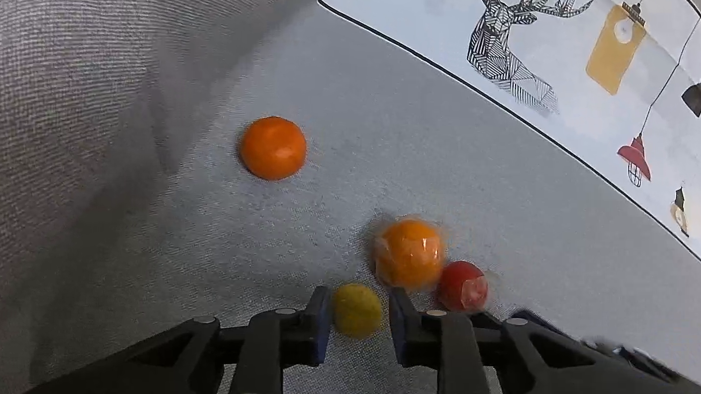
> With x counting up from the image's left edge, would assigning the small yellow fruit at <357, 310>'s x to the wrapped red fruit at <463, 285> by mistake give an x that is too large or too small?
too small
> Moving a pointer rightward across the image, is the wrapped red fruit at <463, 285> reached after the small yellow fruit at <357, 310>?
yes
